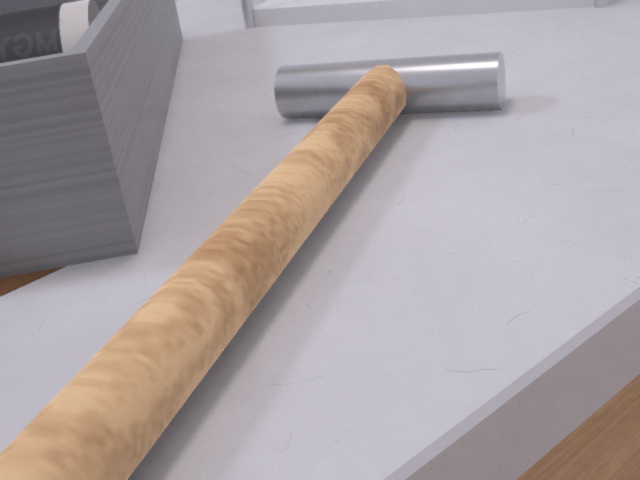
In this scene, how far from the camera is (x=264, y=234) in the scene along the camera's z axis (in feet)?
0.87

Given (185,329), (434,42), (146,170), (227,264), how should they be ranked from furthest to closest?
(434,42) > (146,170) > (227,264) > (185,329)

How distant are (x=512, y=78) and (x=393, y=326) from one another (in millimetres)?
247

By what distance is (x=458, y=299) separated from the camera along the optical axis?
25.6 centimetres

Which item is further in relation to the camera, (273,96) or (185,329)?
(273,96)

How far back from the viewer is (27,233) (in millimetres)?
311

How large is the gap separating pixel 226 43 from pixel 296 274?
39.6 centimetres

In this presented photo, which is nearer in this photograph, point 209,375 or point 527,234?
point 209,375

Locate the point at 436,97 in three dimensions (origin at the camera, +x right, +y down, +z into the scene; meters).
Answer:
(0.055, -0.067, 0.406)

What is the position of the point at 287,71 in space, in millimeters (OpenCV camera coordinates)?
(-16, -84, 433)

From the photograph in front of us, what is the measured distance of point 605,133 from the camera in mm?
361

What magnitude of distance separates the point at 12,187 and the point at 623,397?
1.37 m

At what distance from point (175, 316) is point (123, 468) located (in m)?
0.04

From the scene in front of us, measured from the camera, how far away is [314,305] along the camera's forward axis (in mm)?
265

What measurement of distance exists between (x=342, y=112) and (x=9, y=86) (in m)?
0.13

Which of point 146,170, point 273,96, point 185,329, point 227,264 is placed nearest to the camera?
point 185,329

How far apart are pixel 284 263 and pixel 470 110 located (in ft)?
0.57

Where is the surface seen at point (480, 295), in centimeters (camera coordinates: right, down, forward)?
(4.7, 1.6, 25.6)

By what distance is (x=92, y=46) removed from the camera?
11.88 inches

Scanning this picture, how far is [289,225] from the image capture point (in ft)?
0.91

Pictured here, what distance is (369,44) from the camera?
22.54 inches

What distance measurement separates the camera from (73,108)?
0.29 meters

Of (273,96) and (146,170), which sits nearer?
(146,170)
